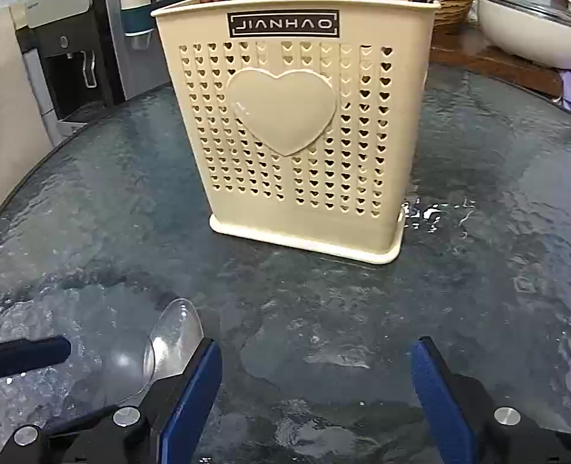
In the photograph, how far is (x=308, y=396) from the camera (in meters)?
0.17

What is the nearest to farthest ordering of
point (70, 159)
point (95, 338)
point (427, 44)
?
point (427, 44), point (95, 338), point (70, 159)

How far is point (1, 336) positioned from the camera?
0.678 feet

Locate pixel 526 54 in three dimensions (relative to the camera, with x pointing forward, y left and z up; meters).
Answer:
(0.567, -0.476, 0.366)

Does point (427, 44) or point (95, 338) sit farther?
point (95, 338)

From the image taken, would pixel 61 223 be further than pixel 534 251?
Yes

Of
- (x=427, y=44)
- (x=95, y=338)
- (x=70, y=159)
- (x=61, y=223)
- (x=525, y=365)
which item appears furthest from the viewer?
(x=70, y=159)

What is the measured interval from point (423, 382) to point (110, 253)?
241 mm

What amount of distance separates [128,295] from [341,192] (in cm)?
15.2

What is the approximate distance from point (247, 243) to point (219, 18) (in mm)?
150

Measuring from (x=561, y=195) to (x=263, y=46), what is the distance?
292 millimetres

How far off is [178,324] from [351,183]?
0.12m

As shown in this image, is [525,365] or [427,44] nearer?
[427,44]

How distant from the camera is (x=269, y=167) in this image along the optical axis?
0.21m

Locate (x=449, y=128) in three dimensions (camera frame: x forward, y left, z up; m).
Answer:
(0.368, -0.178, 0.115)

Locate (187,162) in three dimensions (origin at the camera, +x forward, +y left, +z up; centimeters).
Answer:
(34.8, 9.6, 6.8)

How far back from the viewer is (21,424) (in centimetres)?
15.8

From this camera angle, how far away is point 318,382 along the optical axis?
0.576 ft

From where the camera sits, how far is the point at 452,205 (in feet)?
0.88

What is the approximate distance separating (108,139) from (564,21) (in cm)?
79.2

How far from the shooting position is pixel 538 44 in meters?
0.53

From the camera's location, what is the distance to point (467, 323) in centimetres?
19.1

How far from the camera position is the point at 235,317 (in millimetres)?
210
